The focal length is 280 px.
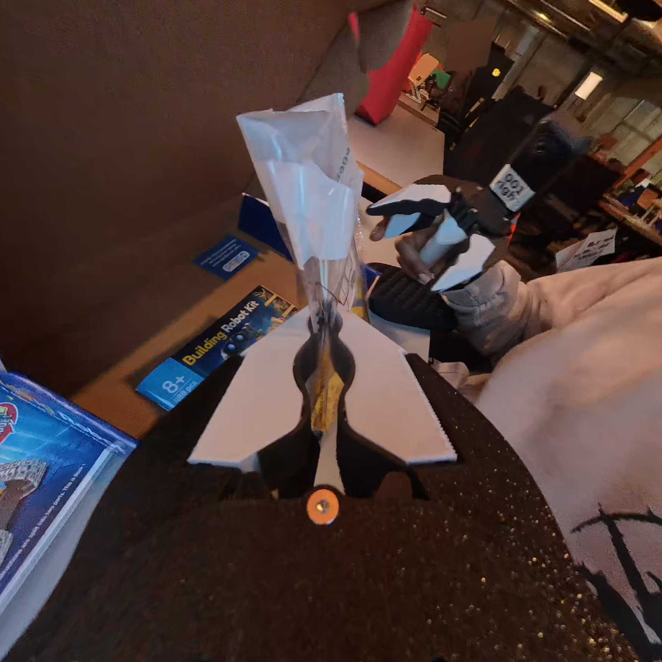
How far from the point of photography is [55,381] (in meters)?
0.218

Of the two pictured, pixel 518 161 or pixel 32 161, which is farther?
pixel 518 161

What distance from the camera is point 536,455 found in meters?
0.254

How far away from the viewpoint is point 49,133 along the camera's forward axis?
5.44 inches

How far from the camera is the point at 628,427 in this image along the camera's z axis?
217mm

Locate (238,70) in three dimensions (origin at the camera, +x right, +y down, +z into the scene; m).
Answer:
(-0.069, -0.193, 0.206)

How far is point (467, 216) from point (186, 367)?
0.310m

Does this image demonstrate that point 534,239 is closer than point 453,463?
No

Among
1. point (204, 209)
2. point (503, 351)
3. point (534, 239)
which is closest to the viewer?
point (204, 209)

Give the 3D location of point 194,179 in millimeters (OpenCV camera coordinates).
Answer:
(-130, -146, 266)

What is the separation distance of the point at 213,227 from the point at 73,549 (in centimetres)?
33.3

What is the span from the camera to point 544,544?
0.166 ft

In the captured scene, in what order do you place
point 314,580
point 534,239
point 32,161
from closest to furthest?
point 314,580 < point 32,161 < point 534,239

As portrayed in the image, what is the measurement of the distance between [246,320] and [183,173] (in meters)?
0.150

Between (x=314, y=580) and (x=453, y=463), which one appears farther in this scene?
(x=453, y=463)

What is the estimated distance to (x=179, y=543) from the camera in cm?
4.7

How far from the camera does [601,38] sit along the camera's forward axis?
4176 mm

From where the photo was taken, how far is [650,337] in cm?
24.5

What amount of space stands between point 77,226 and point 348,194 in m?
0.204

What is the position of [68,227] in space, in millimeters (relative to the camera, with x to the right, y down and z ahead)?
(-178, -70, 188)

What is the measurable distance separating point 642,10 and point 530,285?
3.905m

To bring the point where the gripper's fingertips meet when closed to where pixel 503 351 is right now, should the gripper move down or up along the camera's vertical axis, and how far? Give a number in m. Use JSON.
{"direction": "down", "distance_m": 0.047}

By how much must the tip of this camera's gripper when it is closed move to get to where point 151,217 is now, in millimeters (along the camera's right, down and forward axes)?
(-165, -90, 103)

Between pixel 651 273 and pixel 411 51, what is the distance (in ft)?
2.996

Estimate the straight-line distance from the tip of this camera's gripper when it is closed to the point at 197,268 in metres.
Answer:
0.259

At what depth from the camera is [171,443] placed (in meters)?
0.067

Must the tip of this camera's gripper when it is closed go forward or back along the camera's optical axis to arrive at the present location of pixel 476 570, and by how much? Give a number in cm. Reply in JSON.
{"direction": "back", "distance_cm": 10.8}
